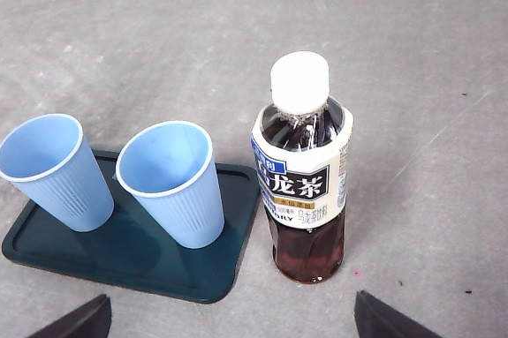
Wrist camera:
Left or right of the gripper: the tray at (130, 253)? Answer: left
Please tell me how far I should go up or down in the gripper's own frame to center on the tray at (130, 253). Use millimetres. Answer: 118 down
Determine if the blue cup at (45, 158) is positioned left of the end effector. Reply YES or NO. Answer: YES.
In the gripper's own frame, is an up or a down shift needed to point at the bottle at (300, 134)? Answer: up
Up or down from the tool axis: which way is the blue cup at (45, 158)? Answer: down
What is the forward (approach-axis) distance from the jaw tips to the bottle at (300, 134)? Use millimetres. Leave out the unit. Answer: 121
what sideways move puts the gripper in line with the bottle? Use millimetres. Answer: 38 to the right
